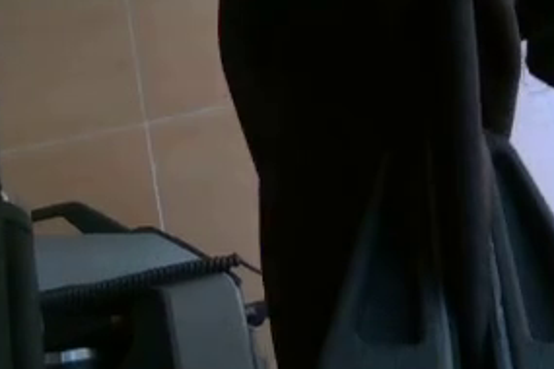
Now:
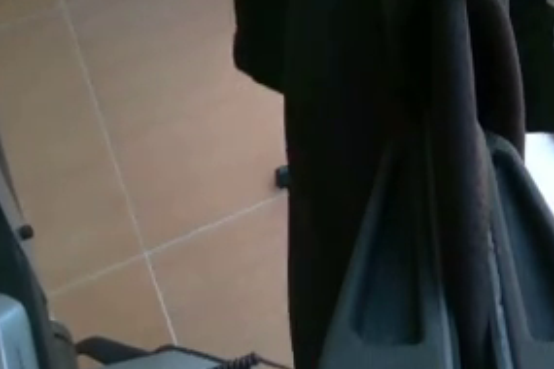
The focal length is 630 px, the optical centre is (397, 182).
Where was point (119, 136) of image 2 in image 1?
out of view
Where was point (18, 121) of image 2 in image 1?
out of view
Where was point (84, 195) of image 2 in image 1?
[92, 49]
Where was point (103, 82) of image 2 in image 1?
out of view
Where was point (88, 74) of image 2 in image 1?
out of view
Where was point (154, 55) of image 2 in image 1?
out of view
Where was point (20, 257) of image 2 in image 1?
out of view
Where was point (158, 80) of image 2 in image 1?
out of view
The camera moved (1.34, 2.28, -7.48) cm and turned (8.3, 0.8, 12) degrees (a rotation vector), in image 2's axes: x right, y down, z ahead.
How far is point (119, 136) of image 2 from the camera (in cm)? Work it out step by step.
In image 1: out of view, so can't triangulate
Depth ≈ 151.6 cm
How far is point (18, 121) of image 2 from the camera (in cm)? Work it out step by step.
In image 1: out of view, so can't triangulate
Depth ≈ 154.9 cm
